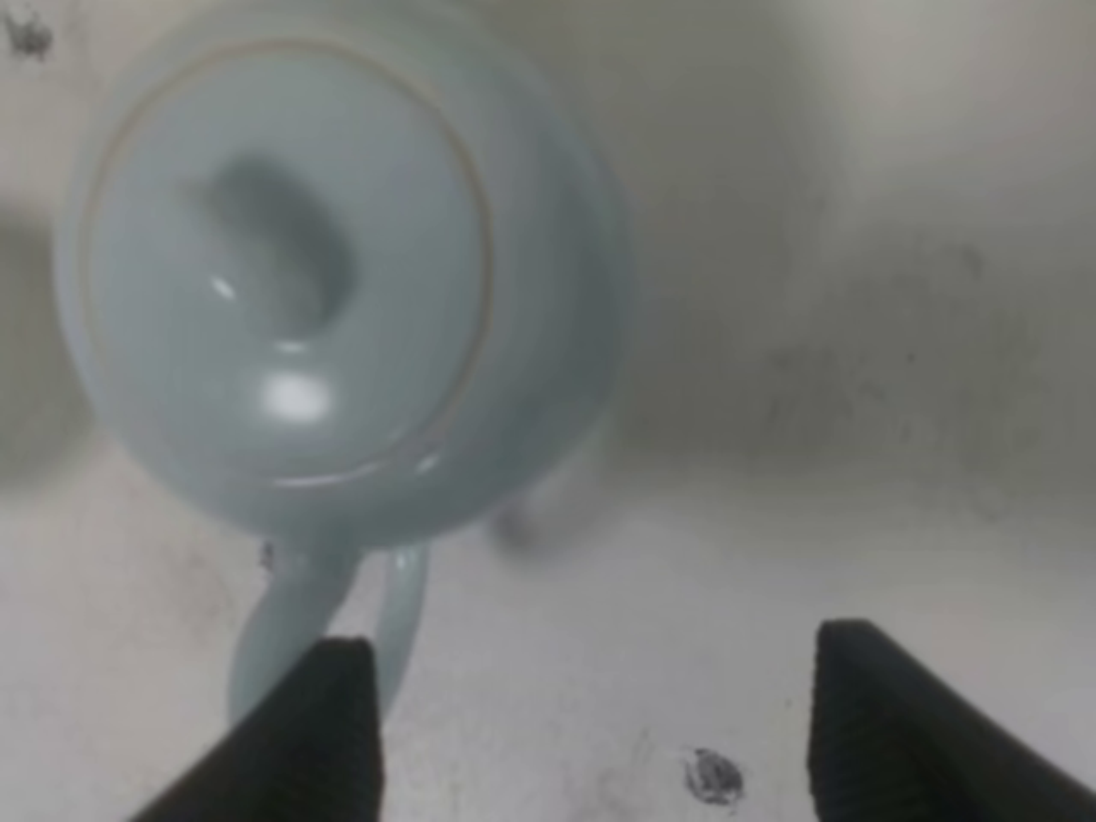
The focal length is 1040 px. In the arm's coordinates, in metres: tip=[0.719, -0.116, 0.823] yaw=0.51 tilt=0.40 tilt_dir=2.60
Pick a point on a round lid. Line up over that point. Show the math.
Round lid: at (291, 187)
Going straight down, the gripper lands at: (626, 571)
Offset right in the image ≈ -0.031 m
Offset up in the image ≈ 0.055 m
Image right, in the arm's axes = (cos(yaw), sin(yaw)) = (cos(0.51), sin(0.51)) = (0.873, 0.488)
Image up, in the arm's axes = (-sin(yaw), cos(yaw)) = (-0.488, 0.873)
Move = offset right × image right + offset up × image up = -0.031 × (0.873, 0.488) + 0.055 × (-0.488, 0.873) = (-0.054, 0.033) m
Goal = tip + move = (0.719, -0.116) + (-0.054, 0.033) = (0.665, -0.083) m
Distance to move = √((-0.054)² + 0.033²) = 0.063 m
Lined up to begin with (within 0.02 m)? 0.063 ≥ 0.02, so no
